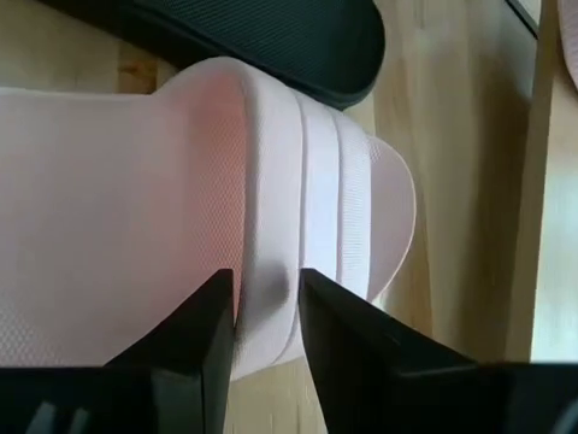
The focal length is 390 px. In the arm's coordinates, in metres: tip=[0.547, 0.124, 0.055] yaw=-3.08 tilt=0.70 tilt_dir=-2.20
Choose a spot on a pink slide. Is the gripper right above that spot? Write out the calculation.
Pink slide: at (49, 209)
Spot straight below the gripper: (271, 284)
Error right in the picture ≈ -0.056 m
Error up in the picture ≈ 0.023 m
Picture right, in the arm's axes = (cos(yaw), sin(yaw)) = (cos(-3.08), sin(-3.08)) = (-0.998, -0.062)
Picture up, in the arm's axes = (-sin(yaw), cos(yaw)) = (0.062, -0.998)
Move = error right · picture right + error up · picture up = -0.056 · (-0.998, -0.062) + 0.023 · (0.062, -0.998) = (0.057, -0.019) m
Goal = tip + move = (0.547, 0.124) + (0.057, -0.019) = (0.604, 0.105) m
Length of the move = √(0.057² + (-0.019)²) = 0.060 m
Lined up (within 0.02 m)? 0.060 ≥ 0.02, so no
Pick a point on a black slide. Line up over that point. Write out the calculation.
Black slide: at (312, 41)
Spot straight below the gripper: (271, 284)
Error right in the picture ≈ 0.037 m
Error up in the picture ≈ 0.101 m
Picture right, in the arm's axes = (cos(yaw), sin(yaw)) = (cos(-3.08), sin(-3.08)) = (-0.998, -0.062)
Picture up, in the arm's axes = (-sin(yaw), cos(yaw)) = (0.062, -0.998)
Move = error right · picture right + error up · picture up = 0.037 · (-0.998, -0.062) + 0.101 · (0.062, -0.998) = (-0.031, -0.103) m
Goal = tip + move = (0.547, 0.124) + (-0.031, -0.103) = (0.516, 0.021) m
Length of the move = √((-0.031)² + (-0.103)²) = 0.108 m
Lined up to begin with (within 0.02 m)? 0.108 ≥ 0.02, so no
